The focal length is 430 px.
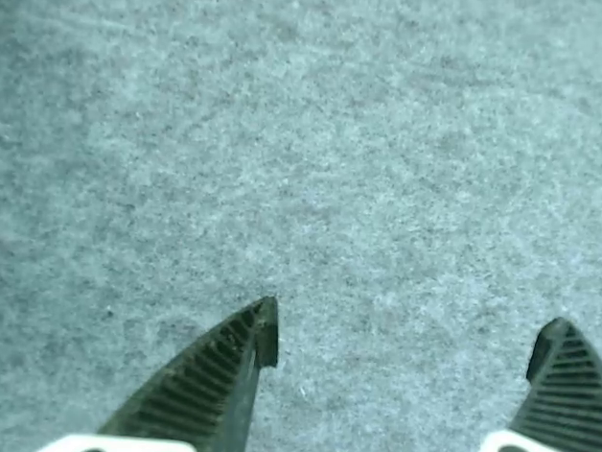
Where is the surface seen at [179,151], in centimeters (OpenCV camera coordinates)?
(-4.3, -2.7, 15.5)

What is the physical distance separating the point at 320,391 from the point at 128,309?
6.9 cm

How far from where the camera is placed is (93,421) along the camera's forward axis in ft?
0.449

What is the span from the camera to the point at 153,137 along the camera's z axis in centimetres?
15.5

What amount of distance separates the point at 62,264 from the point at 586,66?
0.212 m

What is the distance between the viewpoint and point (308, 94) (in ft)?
0.533

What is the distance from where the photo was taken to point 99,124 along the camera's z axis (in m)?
0.154

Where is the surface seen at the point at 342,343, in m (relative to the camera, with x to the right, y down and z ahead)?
(0.014, 0.040, 0.147)

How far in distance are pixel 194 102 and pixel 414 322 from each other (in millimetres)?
111

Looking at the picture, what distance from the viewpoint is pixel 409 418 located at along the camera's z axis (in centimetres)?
14.4

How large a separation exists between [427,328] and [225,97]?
11.0cm

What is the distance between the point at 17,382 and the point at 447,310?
0.467ft

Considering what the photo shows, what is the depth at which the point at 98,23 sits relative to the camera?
0.161m

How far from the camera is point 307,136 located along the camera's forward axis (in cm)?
15.9

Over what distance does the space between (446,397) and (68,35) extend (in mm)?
185

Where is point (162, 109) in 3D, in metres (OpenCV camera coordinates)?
(-0.050, -0.042, 0.157)

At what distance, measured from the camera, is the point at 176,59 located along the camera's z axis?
0.161 meters

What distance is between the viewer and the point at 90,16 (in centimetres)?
16.1
